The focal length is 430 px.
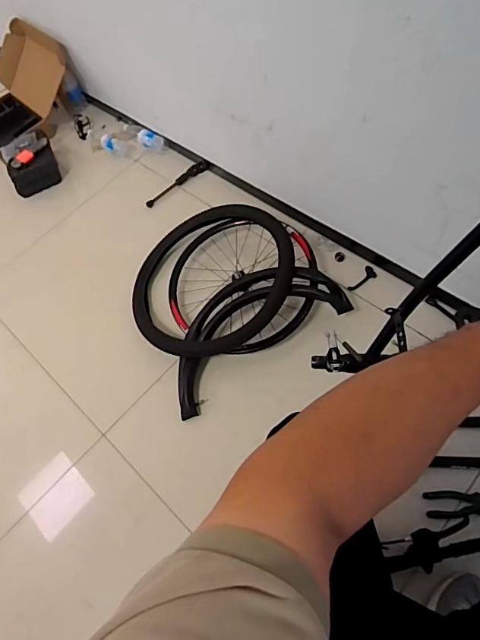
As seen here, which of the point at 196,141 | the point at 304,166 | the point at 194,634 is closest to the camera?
the point at 194,634

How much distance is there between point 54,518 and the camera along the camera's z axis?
1.12 metres

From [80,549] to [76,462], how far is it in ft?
0.71

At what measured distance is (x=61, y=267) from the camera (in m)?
1.55

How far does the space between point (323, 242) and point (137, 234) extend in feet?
2.22

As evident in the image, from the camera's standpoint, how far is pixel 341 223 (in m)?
1.34

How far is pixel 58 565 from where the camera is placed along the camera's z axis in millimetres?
1074

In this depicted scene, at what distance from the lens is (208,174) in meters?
1.64

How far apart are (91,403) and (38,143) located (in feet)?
3.61

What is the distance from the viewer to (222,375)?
1.21 metres

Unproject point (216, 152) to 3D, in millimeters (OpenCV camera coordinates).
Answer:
(-86, -601, 1528)

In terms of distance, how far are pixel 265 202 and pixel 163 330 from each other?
57.4 centimetres

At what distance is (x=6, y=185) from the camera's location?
1.83 metres

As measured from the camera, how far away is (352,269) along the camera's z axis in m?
1.34

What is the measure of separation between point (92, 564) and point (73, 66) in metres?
1.93

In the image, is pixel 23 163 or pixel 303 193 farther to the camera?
pixel 23 163

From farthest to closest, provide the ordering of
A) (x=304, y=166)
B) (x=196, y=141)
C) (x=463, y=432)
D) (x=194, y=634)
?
1. (x=196, y=141)
2. (x=304, y=166)
3. (x=463, y=432)
4. (x=194, y=634)

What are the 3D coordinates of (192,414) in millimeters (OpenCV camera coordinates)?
(-132, 262, 1181)

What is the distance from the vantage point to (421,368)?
320mm

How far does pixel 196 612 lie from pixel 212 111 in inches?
58.36

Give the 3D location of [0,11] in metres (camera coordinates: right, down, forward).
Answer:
(-1.152, -1.484, 2.048)

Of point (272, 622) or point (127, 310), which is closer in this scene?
point (272, 622)
